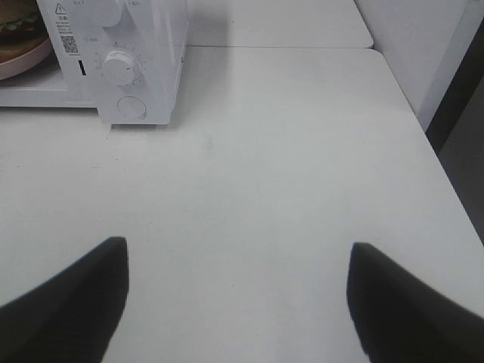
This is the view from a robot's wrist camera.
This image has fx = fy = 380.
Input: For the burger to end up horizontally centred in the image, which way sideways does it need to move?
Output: Right
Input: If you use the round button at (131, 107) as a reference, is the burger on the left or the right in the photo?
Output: Left
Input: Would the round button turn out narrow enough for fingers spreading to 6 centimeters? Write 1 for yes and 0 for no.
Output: 1
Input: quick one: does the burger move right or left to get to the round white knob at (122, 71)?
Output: Right
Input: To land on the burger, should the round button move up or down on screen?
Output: Up
